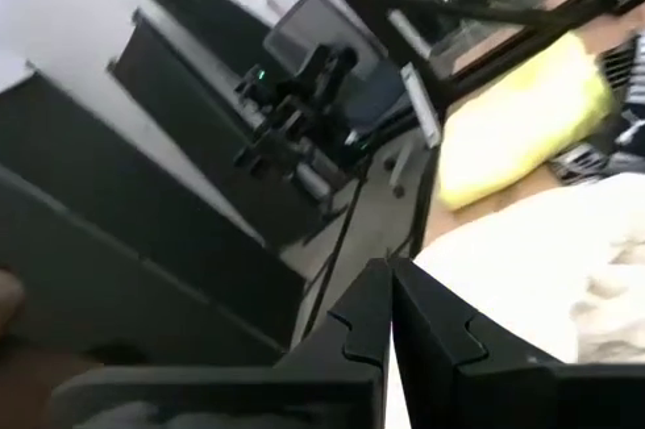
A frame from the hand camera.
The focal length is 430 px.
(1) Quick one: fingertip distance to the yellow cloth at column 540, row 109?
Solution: roughly 43.5cm
